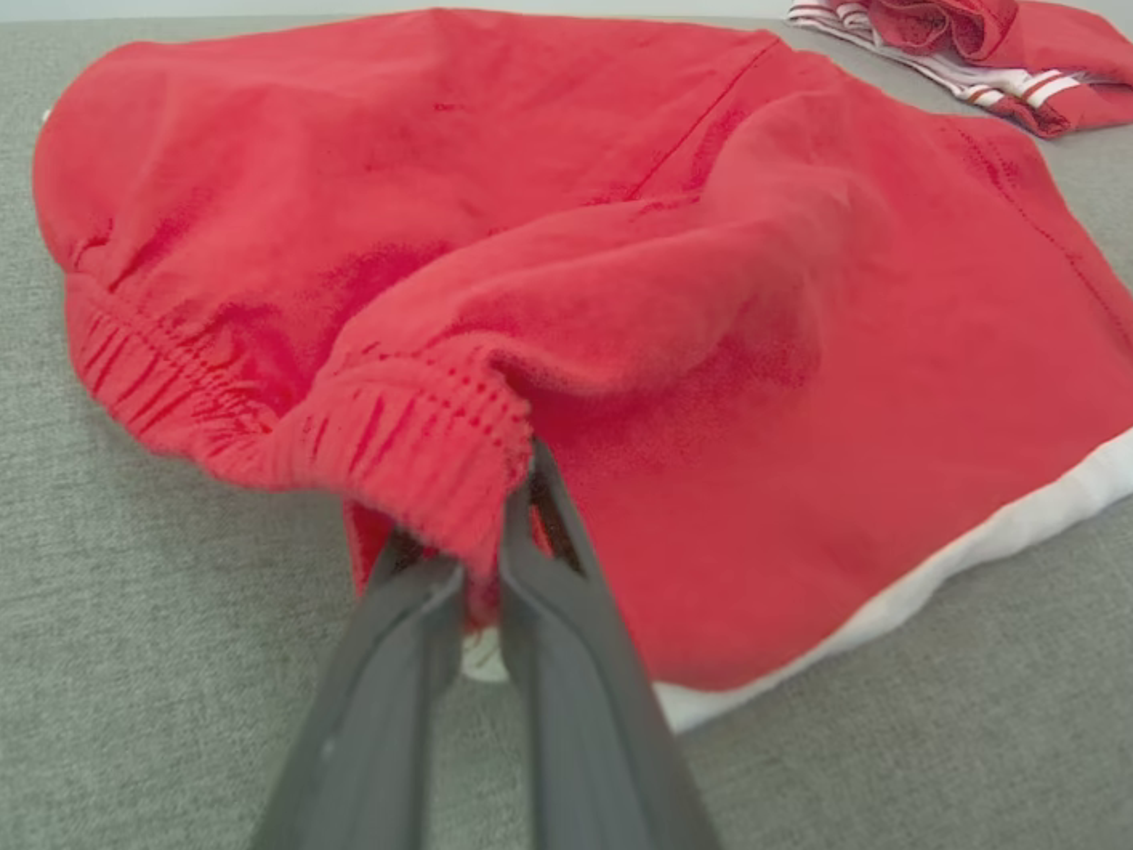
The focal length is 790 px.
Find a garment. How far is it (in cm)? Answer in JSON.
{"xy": [431, 230], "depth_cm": 17.0}
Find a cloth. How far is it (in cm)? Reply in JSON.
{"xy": [1029, 56], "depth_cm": 37.5}
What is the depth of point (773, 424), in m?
0.185
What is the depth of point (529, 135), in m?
0.207
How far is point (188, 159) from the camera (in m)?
0.159
